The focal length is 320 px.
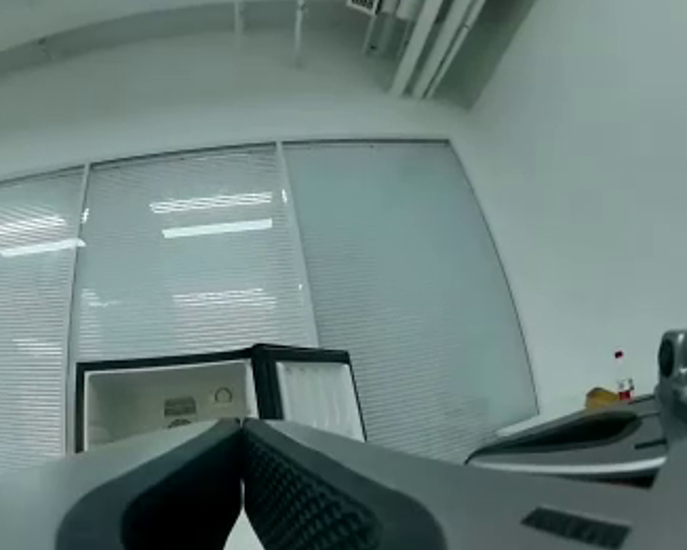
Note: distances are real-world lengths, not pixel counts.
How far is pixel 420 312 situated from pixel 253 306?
782mm

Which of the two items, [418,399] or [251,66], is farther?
[251,66]

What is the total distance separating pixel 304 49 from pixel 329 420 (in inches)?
91.00

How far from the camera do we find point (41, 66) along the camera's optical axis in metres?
1.402

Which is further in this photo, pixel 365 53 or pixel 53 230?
pixel 365 53

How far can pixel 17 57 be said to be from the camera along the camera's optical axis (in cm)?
125.3

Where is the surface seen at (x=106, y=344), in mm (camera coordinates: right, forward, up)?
(-1012, 1113, -331)

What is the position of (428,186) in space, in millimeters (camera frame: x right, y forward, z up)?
(498, 1834, 494)

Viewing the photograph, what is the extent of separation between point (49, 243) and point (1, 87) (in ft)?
5.622

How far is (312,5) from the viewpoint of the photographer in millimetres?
1900

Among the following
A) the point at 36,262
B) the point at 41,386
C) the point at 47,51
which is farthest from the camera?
the point at 47,51

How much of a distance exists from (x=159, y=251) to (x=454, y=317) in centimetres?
146.3

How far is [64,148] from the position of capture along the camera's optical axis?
130.0 cm

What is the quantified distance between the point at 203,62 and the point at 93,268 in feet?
5.186

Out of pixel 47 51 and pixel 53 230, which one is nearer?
pixel 53 230

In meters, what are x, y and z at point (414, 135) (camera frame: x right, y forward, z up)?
(0.465, 1.923, 0.841)

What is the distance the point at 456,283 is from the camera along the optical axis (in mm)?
1669

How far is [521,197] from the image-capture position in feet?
6.114

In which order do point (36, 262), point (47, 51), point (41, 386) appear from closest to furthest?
point (41, 386) → point (36, 262) → point (47, 51)

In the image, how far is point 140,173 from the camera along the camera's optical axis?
1403 millimetres

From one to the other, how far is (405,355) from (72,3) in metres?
2.888

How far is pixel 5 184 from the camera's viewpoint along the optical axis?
3.706ft

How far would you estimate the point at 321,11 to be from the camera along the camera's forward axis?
196.9 cm
